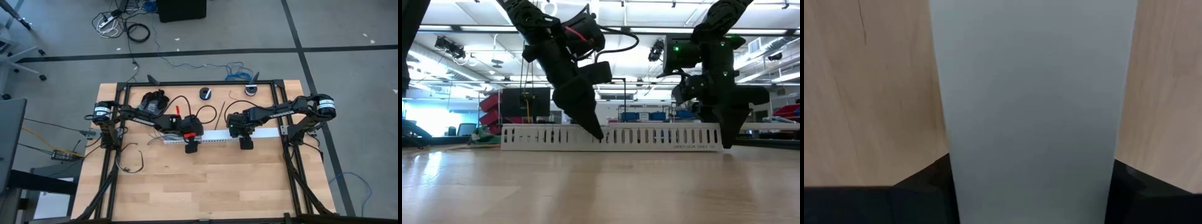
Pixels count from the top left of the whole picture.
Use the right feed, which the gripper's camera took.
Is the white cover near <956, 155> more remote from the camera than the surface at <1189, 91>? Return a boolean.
False

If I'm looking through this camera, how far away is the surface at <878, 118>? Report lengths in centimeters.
11.7 cm

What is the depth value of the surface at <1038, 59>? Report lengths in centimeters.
5.4 cm

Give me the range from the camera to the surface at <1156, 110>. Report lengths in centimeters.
11.8 cm

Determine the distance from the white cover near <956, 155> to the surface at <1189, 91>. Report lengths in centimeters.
13.5 cm

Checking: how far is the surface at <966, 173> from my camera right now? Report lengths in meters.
0.067 m

